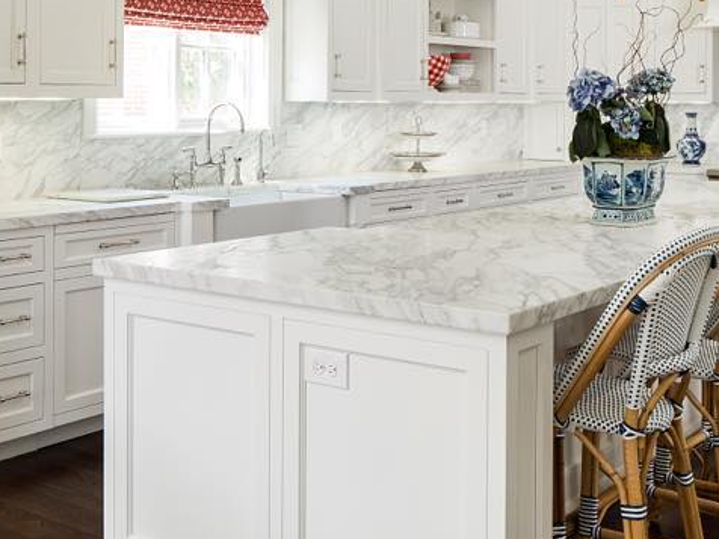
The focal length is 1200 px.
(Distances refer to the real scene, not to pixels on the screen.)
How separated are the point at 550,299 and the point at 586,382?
239 millimetres

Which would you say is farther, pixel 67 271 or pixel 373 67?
pixel 373 67

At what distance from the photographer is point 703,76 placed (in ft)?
24.0

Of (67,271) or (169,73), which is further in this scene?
(169,73)

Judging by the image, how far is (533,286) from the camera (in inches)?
97.0

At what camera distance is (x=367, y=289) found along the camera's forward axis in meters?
2.44

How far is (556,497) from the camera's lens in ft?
9.98

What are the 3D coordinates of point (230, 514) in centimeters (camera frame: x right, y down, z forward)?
(-29, 55, 271)

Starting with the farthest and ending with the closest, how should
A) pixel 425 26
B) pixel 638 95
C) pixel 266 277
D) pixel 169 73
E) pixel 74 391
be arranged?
pixel 425 26 > pixel 169 73 > pixel 74 391 > pixel 638 95 > pixel 266 277

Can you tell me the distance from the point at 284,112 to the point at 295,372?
369 centimetres

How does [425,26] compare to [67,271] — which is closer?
[67,271]

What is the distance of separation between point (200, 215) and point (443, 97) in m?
2.32

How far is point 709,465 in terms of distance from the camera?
13.1 feet

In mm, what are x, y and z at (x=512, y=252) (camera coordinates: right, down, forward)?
(387, -42, 3023)

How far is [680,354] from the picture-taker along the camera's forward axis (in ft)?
8.19

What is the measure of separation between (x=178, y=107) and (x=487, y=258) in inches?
117

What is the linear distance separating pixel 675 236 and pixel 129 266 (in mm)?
1564

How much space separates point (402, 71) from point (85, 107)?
1892 mm

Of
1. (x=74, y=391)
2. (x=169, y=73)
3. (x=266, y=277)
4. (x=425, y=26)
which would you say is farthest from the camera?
(x=425, y=26)

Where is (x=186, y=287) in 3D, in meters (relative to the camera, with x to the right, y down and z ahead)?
(-0.39, 0.04, 2.72)

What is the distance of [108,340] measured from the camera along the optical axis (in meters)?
2.96

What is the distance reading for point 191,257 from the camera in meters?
2.92

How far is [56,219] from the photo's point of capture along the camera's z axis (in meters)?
4.25
